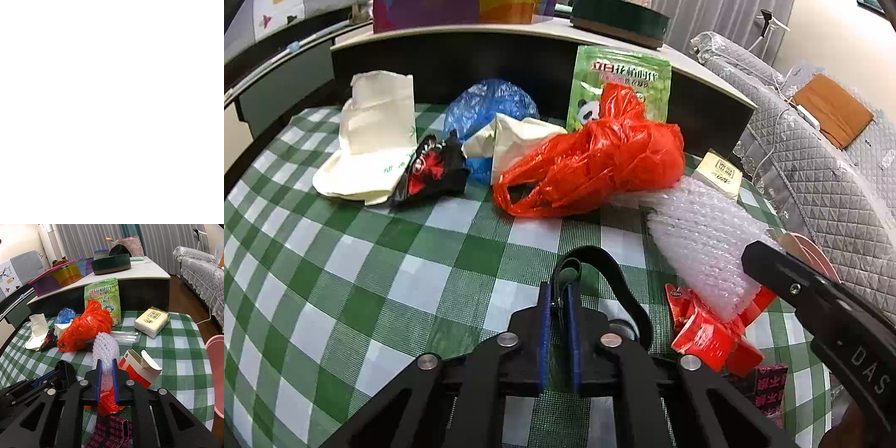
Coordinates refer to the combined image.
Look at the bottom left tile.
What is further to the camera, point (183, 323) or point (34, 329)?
point (34, 329)

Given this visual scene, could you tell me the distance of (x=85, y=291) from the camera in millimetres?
267

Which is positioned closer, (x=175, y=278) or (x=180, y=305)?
(x=180, y=305)

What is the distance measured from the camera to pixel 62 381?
150 mm

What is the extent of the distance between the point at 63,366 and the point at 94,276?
0.303 metres

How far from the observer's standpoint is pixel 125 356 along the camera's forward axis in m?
0.146

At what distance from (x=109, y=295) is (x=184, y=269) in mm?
1395

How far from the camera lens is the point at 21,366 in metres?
0.223

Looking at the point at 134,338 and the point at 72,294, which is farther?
the point at 72,294

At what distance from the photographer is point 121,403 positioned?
0.210ft

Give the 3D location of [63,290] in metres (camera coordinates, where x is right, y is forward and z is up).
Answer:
(-0.156, 0.293, 0.147)

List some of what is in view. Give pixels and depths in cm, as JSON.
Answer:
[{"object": "green panda pouch", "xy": [103, 300], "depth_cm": 25.0}, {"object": "torn red-and-white carton", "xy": [139, 368], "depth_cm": 12.6}, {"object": "table", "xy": [175, 345], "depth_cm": 18.3}, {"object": "raised dark counter", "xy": [141, 274], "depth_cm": 23.5}, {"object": "blue bag", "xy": [65, 315], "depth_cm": 27.9}, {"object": "orange plastic bag", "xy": [86, 331], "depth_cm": 17.4}]

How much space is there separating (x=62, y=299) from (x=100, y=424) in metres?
0.358

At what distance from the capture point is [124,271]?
0.296 m

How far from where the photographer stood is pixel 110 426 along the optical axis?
0.093m

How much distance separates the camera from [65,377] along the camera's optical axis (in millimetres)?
158

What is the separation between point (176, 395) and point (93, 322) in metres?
0.180

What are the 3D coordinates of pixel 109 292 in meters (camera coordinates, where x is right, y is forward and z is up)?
(-0.004, 0.241, 0.106)
